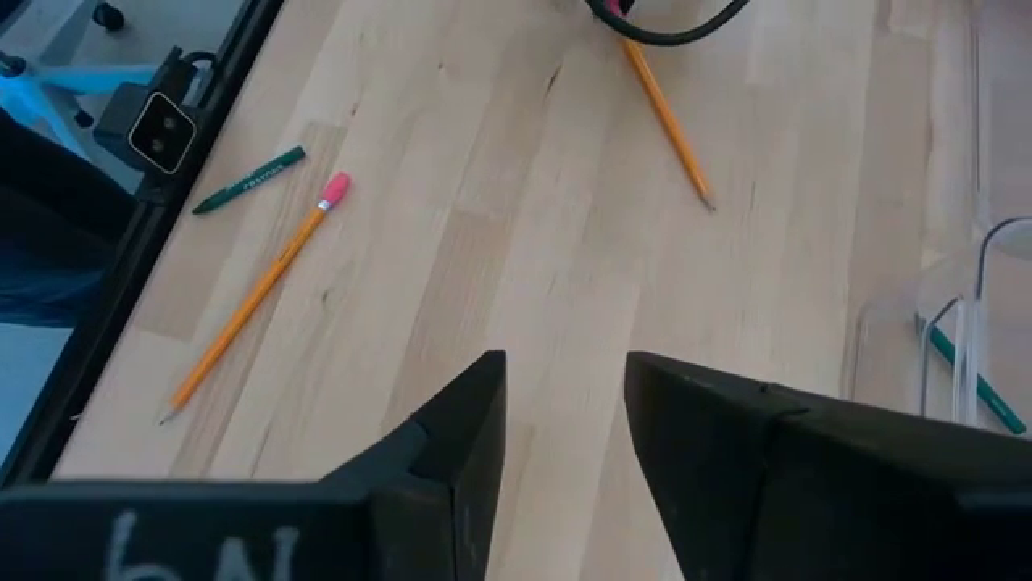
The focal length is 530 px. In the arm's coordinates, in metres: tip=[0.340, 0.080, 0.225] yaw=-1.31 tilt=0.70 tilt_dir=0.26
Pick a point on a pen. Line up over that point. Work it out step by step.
Pen: at (990, 397)
Spot straight below the gripper: (529, 441)
Offset right in the picture: about 0.299 m
Offset up in the picture: about 0.026 m
Picture right, in the arm's axes = (cos(yaw), sin(yaw)) = (cos(-1.31), sin(-1.31)) = (0.258, -0.966)
Picture up, in the arm's axes = (-sin(yaw), cos(yaw)) = (0.966, 0.258)
Move = offset right * picture right + offset up * picture up = 0.299 * (0.258, -0.966) + 0.026 * (0.966, 0.258) = (0.102, -0.282) m
Goal = tip + move = (0.340, 0.080) + (0.102, -0.282) = (0.442, -0.202) m
Length of the move = sqrt(0.102^2 + (-0.282)^2) = 0.300 m
Lined up already (within 0.02 m)? 0.300 >= 0.02, so no
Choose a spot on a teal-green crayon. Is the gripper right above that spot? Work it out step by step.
Teal-green crayon: at (270, 170)
Spot straight below the gripper: (529, 441)
Offset right in the picture: about -0.185 m
Offset up in the picture: about 0.188 m
Picture right, in the arm's axes = (cos(yaw), sin(yaw)) = (cos(-1.31), sin(-1.31)) = (0.258, -0.966)
Picture up, in the arm's axes = (-sin(yaw), cos(yaw)) = (0.966, 0.258)
Move = offset right * picture right + offset up * picture up = -0.185 * (0.258, -0.966) + 0.188 * (0.966, 0.258) = (0.134, 0.227) m
Goal = tip + move = (0.340, 0.080) + (0.134, 0.227) = (0.474, 0.307) m
Length of the move = sqrt(0.134^2 + 0.227^2) = 0.264 m
Lined up (within 0.02 m)? 0.264 >= 0.02, so no
